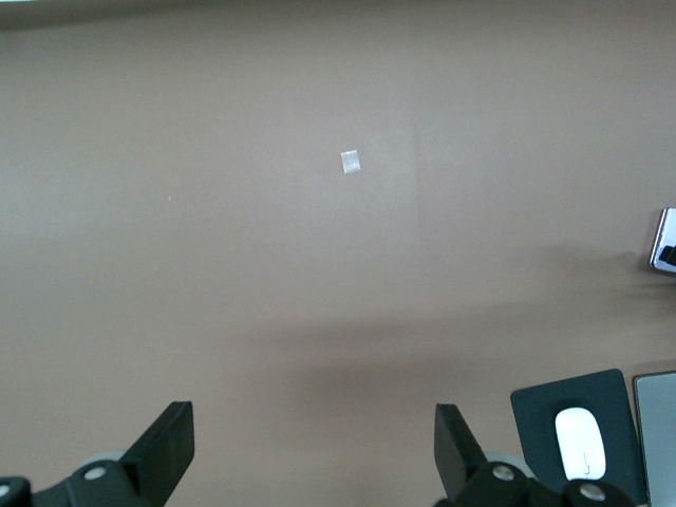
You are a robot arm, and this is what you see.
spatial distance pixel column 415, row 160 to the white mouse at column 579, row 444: 18.4 inches.
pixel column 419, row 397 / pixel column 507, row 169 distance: 14.0 inches.
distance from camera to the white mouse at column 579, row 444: 22.7 inches.
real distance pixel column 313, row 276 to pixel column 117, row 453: 17.0 inches.
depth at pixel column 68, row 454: 26.0 inches.
